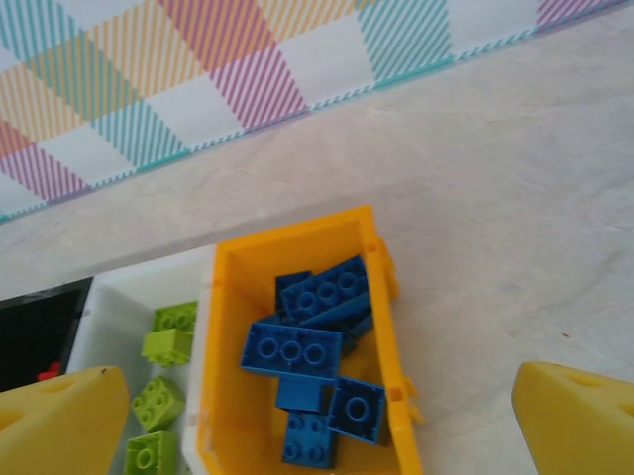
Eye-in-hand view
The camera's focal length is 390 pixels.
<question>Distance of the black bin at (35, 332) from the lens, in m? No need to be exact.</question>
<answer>It's 0.37 m away.</answer>
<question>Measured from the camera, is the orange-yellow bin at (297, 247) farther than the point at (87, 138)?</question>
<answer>no</answer>
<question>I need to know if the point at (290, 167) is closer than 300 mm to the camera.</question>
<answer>no</answer>
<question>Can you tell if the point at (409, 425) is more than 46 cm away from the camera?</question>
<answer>no</answer>
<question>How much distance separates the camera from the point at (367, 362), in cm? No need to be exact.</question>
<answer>Approximately 28 cm.</answer>
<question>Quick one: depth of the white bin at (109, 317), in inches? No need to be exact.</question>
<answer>The camera is 13 in from the white bin at (109, 317).</answer>
